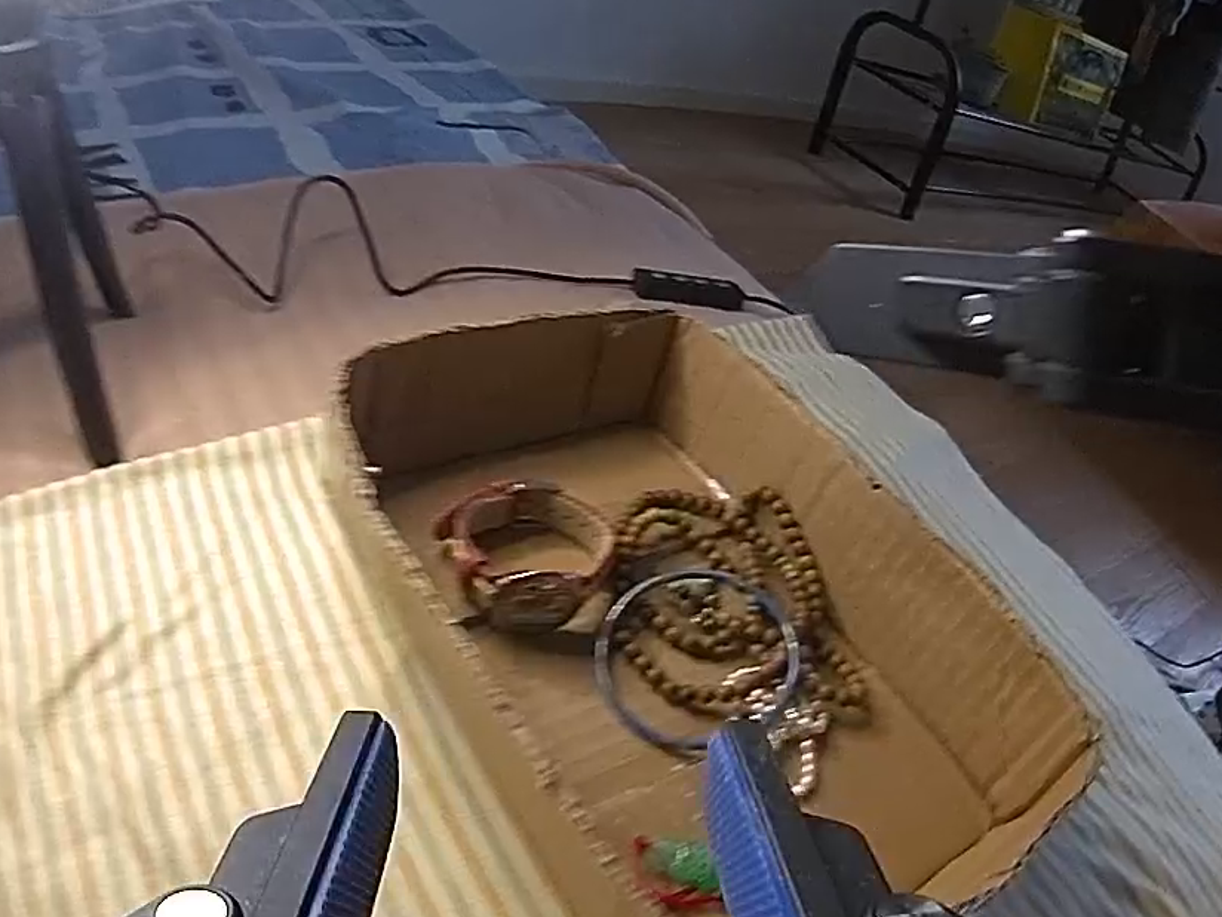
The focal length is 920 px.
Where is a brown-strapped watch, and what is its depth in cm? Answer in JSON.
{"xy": [512, 600], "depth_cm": 31.2}
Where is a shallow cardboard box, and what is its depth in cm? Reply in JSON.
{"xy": [973, 748], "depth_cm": 30.5}
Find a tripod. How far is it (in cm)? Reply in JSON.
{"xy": [18, 104], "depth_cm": 28.8}
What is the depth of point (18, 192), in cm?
30.4
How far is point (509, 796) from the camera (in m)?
0.27
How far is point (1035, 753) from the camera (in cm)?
28.0
